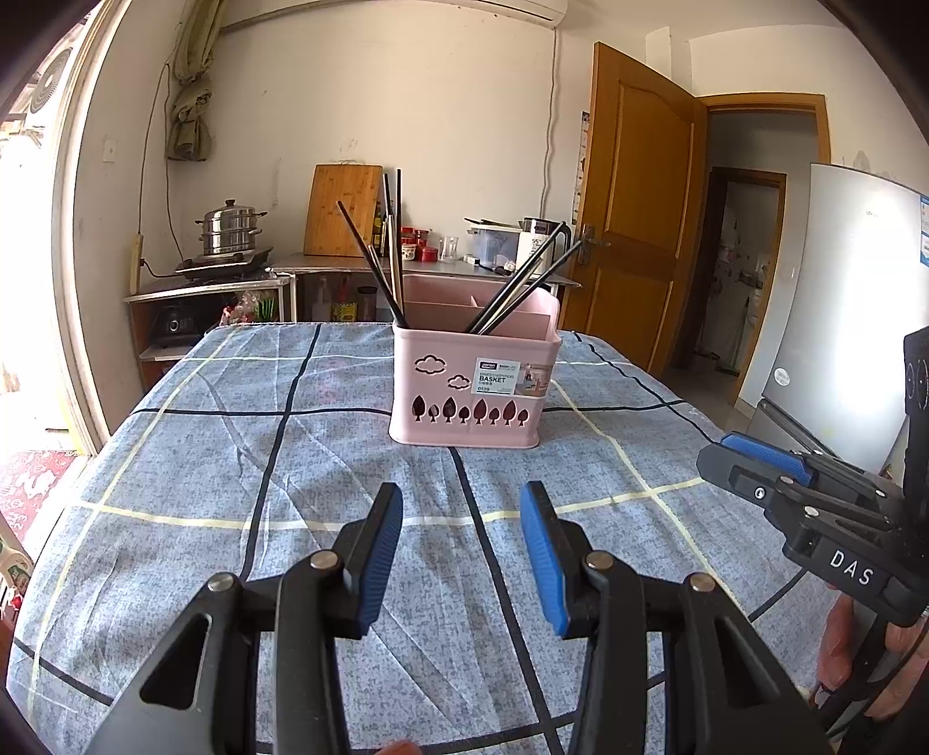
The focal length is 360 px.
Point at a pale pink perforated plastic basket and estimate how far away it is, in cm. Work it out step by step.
Position in the image: (440, 407)
Edge pixels: (395, 358), (551, 368)
Apparent span = sqrt((551 - 395)^2 + (368 - 358)^2) = 156 px
Real span ≈ 13.4 cm
Distance from the camera = focal length * real span / apparent span = 360 * 13.4 / 156 = 30.9 cm
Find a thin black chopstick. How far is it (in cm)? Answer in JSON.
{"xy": [392, 302], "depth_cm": 27.1}
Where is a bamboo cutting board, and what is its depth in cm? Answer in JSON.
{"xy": [356, 184], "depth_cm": 130.5}
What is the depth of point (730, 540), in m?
0.228
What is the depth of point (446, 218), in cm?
150.7
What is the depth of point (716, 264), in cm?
261.3
